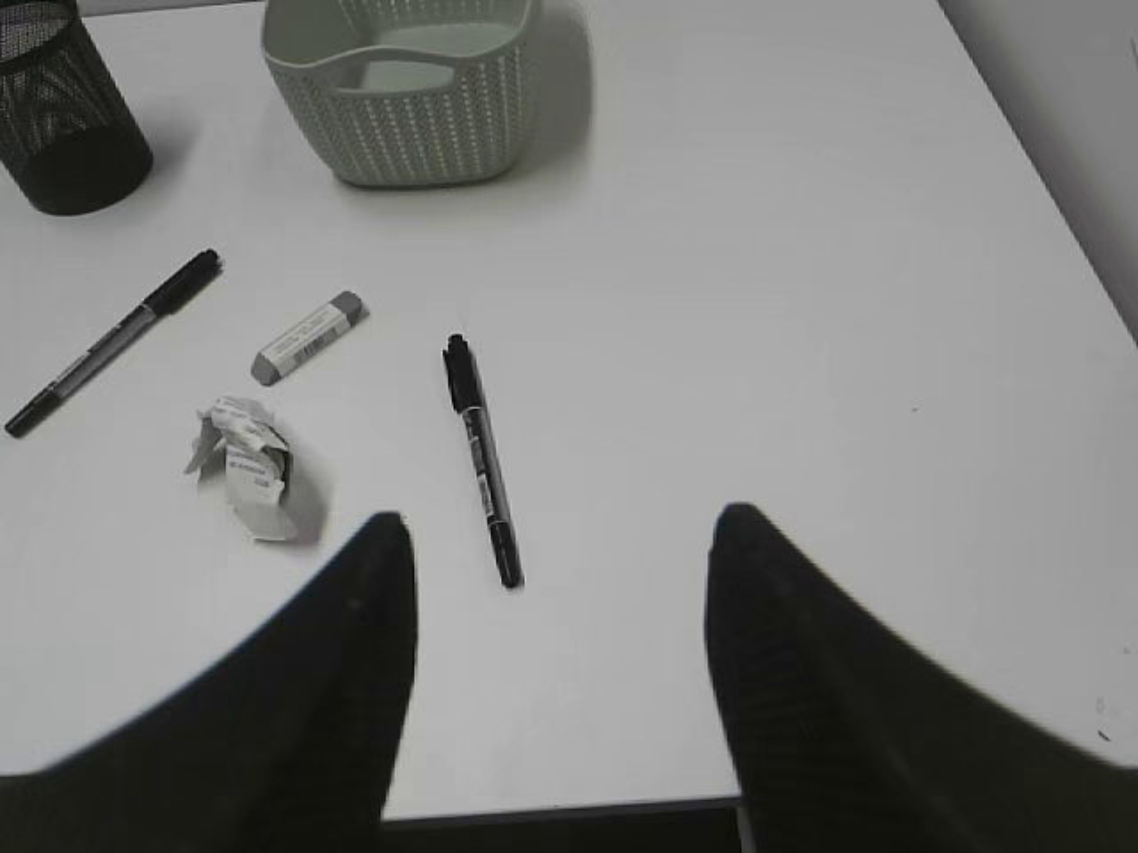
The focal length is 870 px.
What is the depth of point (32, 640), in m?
0.363
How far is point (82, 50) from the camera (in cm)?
48.2
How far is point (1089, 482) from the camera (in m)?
0.376
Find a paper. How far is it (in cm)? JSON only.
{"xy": [239, 422], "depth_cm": 37.6}
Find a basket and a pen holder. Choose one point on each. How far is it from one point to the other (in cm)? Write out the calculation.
Basket: at (409, 93), depth ≈ 45.9 cm
Pen holder: at (73, 146), depth ≈ 50.3 cm
Offset across the image ≈ 20.1 cm
Depth offset = 50.3 - 45.9 = 4.4 cm
Straight-line distance = √(offset across the image² + depth offset²) = √(20.1² + 4.4²) = 20.6 cm
